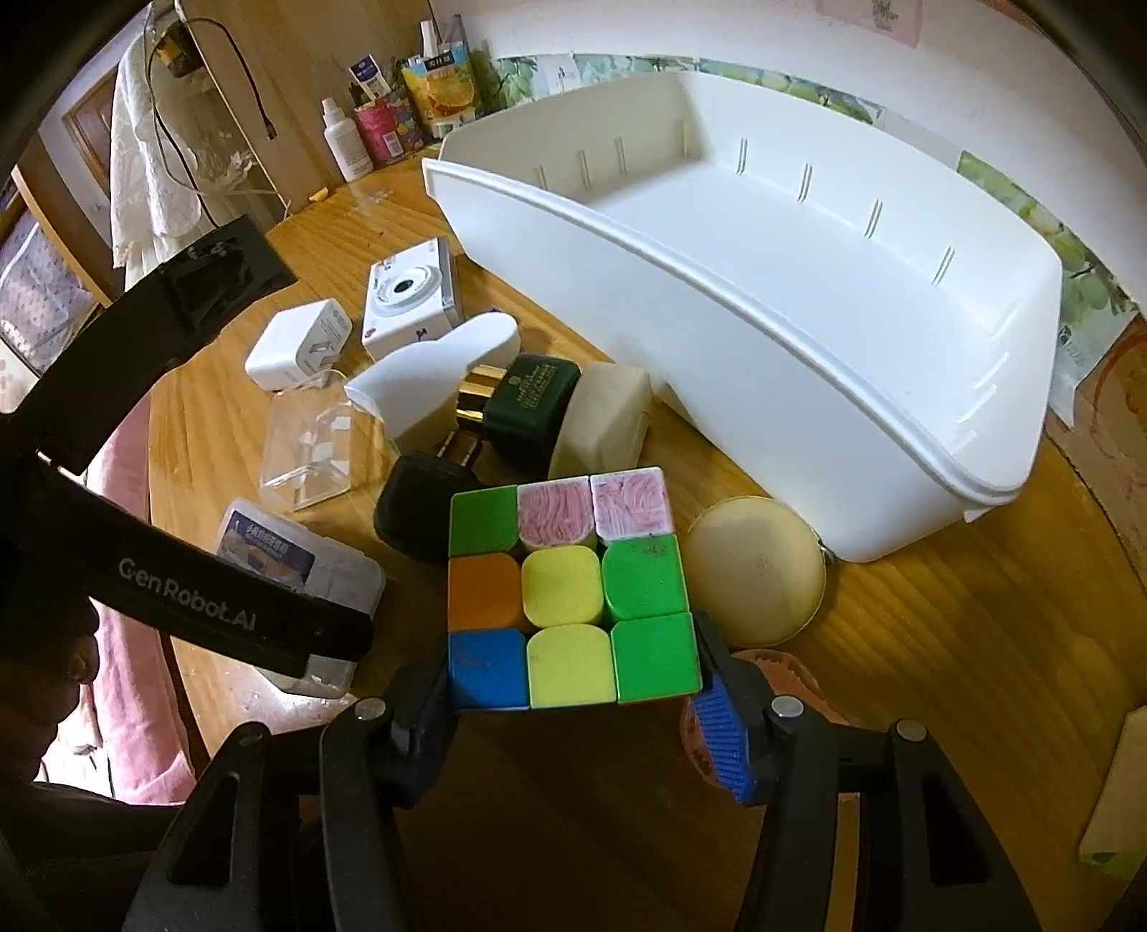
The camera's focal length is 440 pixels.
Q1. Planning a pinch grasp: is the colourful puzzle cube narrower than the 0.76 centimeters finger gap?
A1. No.

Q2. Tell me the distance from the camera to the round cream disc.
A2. Approx. 13.5 centimeters.

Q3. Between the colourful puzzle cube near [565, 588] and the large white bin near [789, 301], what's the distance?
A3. Approx. 20.1 centimeters.

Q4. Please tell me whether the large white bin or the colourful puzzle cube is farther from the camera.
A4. The large white bin.

